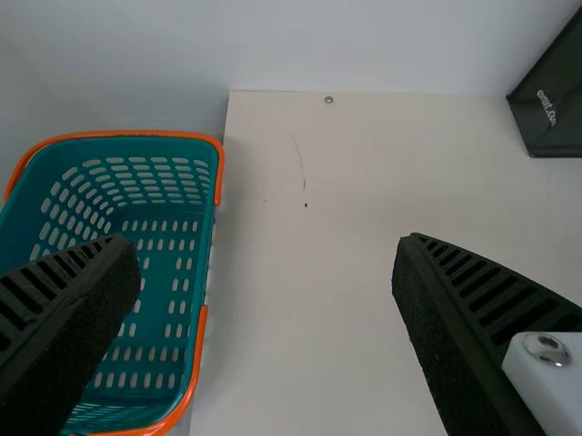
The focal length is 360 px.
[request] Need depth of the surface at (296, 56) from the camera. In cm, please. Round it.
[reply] Approximately 55 cm.
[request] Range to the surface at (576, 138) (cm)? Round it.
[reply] I'd estimate 51 cm.
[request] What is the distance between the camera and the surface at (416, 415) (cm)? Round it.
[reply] The camera is 38 cm from the surface at (416, 415).
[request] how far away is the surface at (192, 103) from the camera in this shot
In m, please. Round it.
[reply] It's about 0.63 m away.
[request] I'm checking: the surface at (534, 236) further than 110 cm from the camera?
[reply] no
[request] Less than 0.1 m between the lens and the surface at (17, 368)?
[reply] yes
